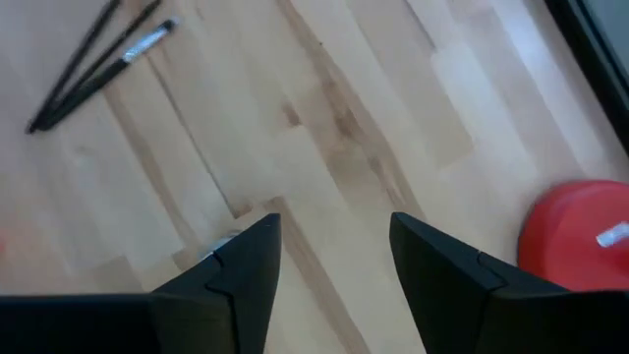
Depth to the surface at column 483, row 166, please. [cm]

That's 29.2cm.

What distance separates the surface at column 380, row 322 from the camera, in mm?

Looks like 271mm.

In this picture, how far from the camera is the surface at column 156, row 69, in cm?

Around 26.2cm.

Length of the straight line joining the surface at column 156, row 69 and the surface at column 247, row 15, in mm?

Around 89mm, point to point.

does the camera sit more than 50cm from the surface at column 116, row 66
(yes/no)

No.

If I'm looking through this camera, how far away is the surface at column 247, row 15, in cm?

About 27.5cm.

